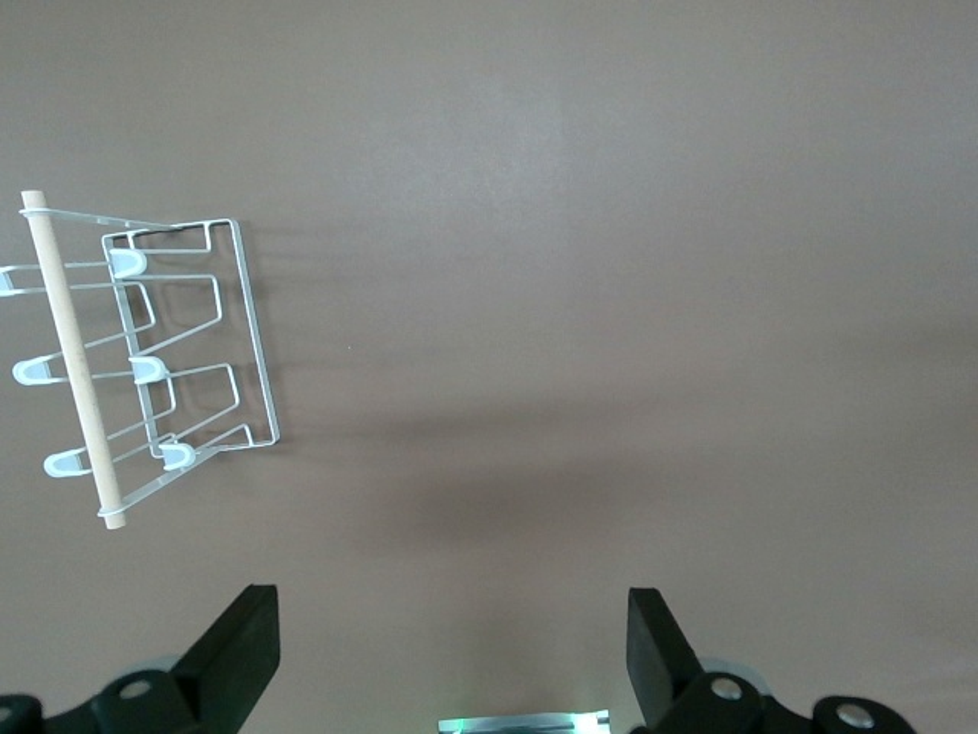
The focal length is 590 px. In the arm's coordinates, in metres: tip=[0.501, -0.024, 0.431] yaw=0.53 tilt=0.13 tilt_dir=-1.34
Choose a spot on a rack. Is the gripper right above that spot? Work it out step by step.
Rack: at (138, 268)
Where the gripper would land: (500, 342)
Gap right in the image ≈ -0.258 m
Gap up in the image ≈ 0.084 m
Image right, in the arm's axes = (cos(yaw), sin(yaw)) = (cos(0.53), sin(0.53)) = (0.863, 0.506)
Image up, in the arm's axes = (-sin(yaw), cos(yaw)) = (-0.506, 0.863)
Move = gap right · image right + gap up · image up = -0.258 · (0.863, 0.506) + 0.084 · (-0.506, 0.863) = (-0.265, -0.058) m
New position = tip + move = (0.501, -0.024) + (-0.265, -0.058) = (0.236, -0.082) m
Length of the move = √((-0.265)² + (-0.058)²) = 0.271 m
Lined up (within 0.02 m)? 0.271 ≥ 0.02, so no
